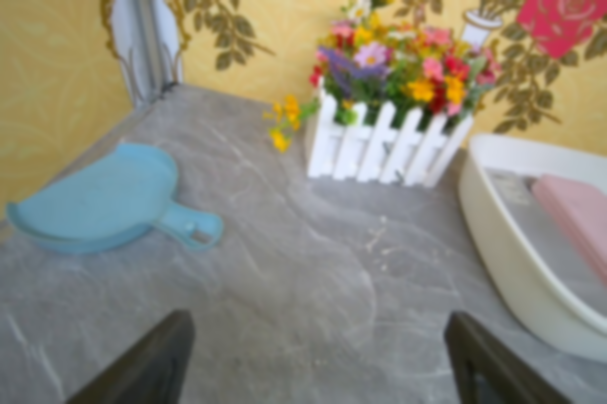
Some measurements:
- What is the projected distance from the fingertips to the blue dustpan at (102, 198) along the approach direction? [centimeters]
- Around 18.7 cm to go.
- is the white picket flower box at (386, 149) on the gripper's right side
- Yes
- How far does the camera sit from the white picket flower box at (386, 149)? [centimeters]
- I'd estimate 37.0 cm.
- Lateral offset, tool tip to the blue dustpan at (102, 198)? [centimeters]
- Maybe 23.1 cm left.
